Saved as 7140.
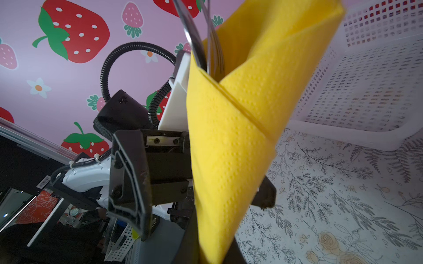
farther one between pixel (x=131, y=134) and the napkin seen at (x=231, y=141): pixel (x=131, y=134)
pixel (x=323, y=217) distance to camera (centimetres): 28.1
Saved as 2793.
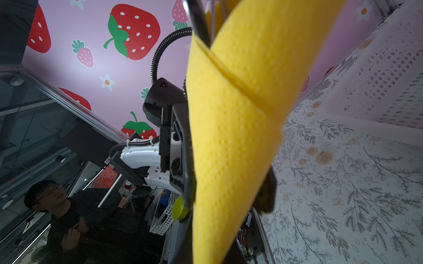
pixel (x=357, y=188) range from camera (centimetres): 29.6
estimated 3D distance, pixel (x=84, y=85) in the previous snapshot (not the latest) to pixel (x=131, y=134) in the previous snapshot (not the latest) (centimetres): 58.7
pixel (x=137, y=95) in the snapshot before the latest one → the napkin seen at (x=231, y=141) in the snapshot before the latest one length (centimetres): 62.3
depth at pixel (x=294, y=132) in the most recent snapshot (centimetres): 52.0
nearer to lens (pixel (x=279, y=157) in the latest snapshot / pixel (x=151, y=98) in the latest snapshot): pixel (x=151, y=98) in the latest snapshot
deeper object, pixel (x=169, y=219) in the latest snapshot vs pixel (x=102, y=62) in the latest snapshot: pixel (x=169, y=219) in the latest snapshot
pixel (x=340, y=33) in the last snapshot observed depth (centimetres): 55.3
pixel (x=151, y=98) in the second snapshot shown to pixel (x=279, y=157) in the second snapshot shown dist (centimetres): 45.5
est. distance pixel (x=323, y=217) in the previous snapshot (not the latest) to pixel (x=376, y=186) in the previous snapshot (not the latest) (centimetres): 9.9
